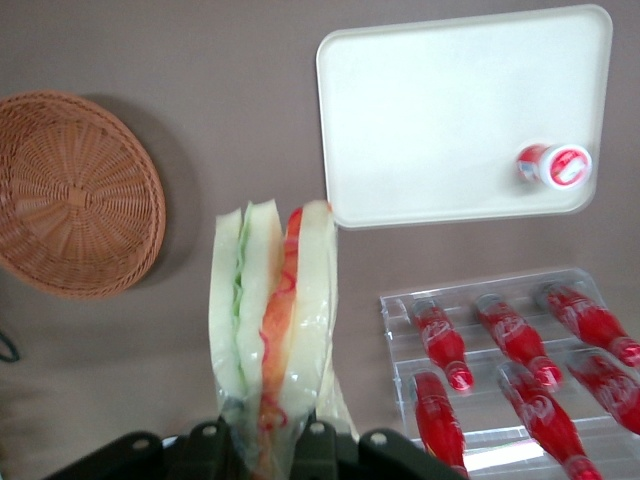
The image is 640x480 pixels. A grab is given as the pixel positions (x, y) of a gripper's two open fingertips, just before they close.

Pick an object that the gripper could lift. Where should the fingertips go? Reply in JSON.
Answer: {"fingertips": [[430, 365], [480, 363]]}

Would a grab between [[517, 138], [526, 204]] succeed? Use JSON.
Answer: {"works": false, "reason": "misses"}

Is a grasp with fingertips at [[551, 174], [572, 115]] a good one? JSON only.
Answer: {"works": false, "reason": "finger_hits_object"}

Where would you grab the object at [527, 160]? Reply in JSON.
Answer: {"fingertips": [[545, 194], [563, 136]]}

